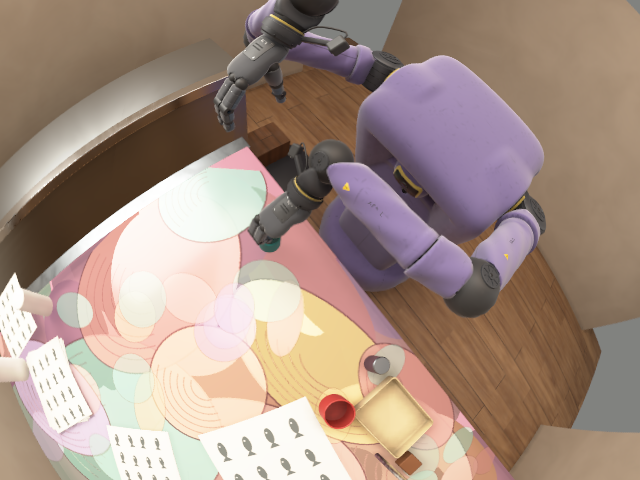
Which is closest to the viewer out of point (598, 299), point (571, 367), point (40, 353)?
point (40, 353)

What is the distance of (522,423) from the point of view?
1.221 metres

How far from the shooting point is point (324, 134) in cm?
171.5

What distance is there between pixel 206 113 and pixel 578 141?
6.866 feet

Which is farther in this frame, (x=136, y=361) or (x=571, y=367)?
(x=571, y=367)

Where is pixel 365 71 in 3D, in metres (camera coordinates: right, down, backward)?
(0.111, -0.410, -0.561)

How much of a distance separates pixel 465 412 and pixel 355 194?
1617mm

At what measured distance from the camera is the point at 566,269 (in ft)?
5.163

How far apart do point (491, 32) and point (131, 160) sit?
2.120 metres

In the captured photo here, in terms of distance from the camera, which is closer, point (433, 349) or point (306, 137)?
point (433, 349)

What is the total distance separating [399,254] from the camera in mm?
352

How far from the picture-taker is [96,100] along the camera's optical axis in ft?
2.087

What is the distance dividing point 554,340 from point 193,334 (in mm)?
2468

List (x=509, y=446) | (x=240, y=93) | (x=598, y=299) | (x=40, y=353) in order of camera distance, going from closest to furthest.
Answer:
1. (x=240, y=93)
2. (x=40, y=353)
3. (x=509, y=446)
4. (x=598, y=299)

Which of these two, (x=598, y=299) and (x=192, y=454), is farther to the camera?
(x=598, y=299)

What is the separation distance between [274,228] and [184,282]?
0.944 feet

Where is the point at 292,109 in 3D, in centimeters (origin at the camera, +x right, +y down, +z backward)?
(-19.5, -92.7, -175.5)

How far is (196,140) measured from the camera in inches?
35.89

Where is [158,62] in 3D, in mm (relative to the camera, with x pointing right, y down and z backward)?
(-613, -673, -736)

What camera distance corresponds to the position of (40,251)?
0.637 metres

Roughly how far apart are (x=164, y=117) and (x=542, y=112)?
6.815 feet

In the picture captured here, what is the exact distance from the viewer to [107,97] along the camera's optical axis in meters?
0.647

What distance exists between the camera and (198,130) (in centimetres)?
87.6
